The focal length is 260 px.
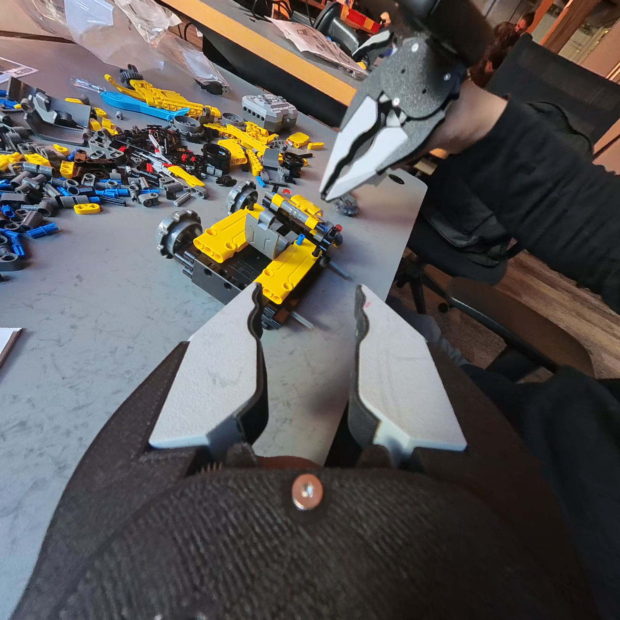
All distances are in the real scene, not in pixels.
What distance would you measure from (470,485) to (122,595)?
6.4cm

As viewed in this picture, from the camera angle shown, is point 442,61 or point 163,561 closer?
point 163,561

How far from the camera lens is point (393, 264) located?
306mm

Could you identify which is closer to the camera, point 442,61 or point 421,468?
point 421,468

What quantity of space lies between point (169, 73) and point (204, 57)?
0.077 meters

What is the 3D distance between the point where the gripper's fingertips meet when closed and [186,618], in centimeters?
13.1

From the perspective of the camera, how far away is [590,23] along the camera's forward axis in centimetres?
407.6

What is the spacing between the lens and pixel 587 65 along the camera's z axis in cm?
412.0

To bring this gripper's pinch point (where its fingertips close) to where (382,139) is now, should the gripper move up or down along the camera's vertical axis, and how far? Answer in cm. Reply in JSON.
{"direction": "up", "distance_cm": 15.6}

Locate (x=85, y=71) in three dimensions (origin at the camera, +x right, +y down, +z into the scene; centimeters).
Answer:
(-30.2, -31.9, 34.9)

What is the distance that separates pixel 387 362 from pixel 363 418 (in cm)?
2.1

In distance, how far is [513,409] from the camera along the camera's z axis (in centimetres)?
25.3

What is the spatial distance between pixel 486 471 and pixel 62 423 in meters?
0.167

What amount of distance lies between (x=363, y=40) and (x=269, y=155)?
2.016 ft

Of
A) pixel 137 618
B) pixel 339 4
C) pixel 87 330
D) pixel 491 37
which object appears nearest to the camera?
pixel 137 618

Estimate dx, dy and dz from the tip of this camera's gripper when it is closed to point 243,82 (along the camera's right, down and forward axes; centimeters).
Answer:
(-14.4, -48.2, 41.5)

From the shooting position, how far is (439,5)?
0.550ft

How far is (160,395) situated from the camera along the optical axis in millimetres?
73

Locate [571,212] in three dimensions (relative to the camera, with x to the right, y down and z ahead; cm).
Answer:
(30.3, -11.3, 30.1)

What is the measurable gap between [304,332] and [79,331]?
5.42 inches

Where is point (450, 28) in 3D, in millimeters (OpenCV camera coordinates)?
(101, -202, 187)

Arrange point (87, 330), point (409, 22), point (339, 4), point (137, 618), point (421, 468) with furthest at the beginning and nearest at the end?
point (339, 4), point (409, 22), point (87, 330), point (421, 468), point (137, 618)

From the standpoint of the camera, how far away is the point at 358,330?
0.372 ft

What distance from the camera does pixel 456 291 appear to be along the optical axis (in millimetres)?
400

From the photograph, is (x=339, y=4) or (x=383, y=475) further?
(x=339, y=4)

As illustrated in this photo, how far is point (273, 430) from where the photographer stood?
150 millimetres

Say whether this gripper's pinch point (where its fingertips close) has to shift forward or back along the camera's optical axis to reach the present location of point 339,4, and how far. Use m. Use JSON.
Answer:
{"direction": "forward", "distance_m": 0.511}
